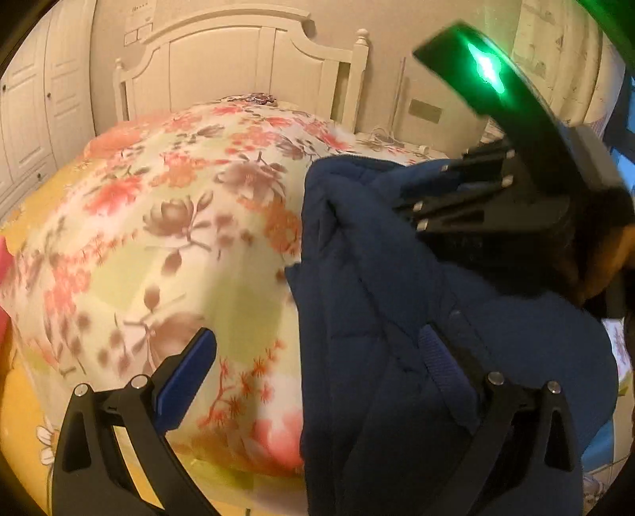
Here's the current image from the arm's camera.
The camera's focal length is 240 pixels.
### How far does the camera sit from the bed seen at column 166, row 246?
6.2 inches.

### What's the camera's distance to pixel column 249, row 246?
7.3 inches.

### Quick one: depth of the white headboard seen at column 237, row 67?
33.7 inches.

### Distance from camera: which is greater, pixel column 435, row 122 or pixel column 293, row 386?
Pixel column 435, row 122.

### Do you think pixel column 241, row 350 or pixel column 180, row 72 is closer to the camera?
Pixel column 241, row 350.

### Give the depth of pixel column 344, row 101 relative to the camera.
38.7 inches.

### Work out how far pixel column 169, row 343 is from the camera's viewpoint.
4.7 inches.

